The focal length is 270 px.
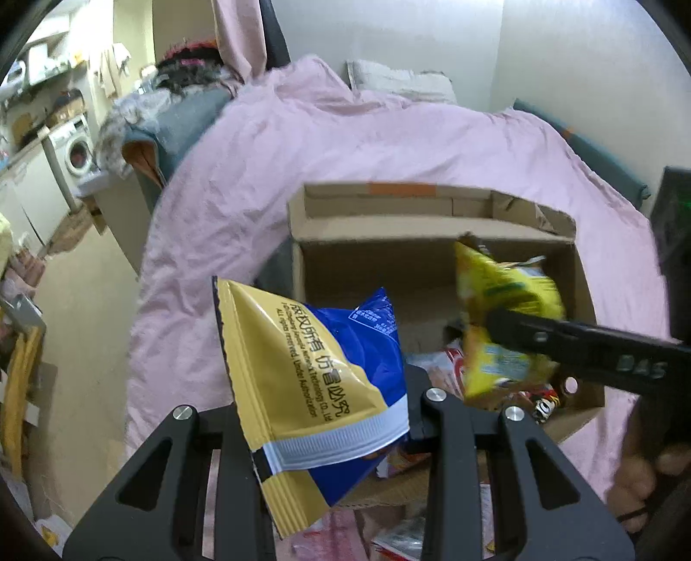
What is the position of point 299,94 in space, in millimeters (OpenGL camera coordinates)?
(-149, 573, -686)

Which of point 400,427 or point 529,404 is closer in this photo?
point 400,427

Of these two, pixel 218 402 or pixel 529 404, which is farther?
pixel 218 402

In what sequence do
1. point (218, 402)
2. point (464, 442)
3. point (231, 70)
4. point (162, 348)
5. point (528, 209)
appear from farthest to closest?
point (231, 70), point (528, 209), point (162, 348), point (218, 402), point (464, 442)

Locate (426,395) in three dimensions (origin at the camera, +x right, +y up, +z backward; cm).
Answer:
(2.6, -3.9, -7.9)

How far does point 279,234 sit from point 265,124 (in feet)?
1.045

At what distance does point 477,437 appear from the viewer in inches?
2.47

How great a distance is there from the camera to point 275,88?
58.0 centimetres

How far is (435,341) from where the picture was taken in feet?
0.844

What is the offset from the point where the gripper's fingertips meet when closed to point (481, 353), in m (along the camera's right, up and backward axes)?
(0.080, -0.010, -0.008)

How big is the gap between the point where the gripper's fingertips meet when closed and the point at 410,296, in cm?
15.9

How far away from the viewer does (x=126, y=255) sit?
68.0cm

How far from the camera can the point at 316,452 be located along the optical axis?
0.191 feet

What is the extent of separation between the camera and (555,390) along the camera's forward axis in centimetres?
21.8

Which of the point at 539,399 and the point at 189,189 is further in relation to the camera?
the point at 189,189

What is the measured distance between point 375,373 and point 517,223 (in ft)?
1.080

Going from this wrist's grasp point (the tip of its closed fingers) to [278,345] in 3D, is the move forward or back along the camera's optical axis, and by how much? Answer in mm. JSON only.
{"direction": "back", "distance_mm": 61}

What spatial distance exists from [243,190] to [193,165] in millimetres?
95

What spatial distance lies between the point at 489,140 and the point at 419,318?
0.803 meters

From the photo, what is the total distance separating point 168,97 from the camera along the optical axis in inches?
18.71

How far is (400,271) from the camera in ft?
0.775

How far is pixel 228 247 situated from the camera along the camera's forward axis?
1.152ft

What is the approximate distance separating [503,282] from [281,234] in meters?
0.321

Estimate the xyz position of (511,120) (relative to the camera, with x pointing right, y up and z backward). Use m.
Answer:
(0.712, 0.680, -0.842)

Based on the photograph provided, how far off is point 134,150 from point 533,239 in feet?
1.654

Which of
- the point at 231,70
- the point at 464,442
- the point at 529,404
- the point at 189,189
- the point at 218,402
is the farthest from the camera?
the point at 231,70

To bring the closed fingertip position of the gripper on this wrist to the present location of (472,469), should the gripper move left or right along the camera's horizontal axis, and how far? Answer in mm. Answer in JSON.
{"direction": "right", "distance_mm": 30}
